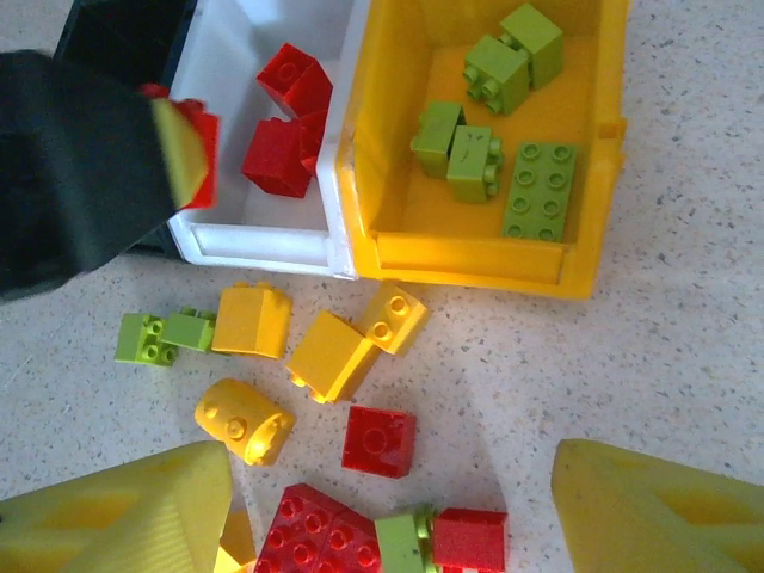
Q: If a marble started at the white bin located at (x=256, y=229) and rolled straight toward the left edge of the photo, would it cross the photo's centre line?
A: No
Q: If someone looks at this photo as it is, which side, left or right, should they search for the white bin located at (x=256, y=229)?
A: Left
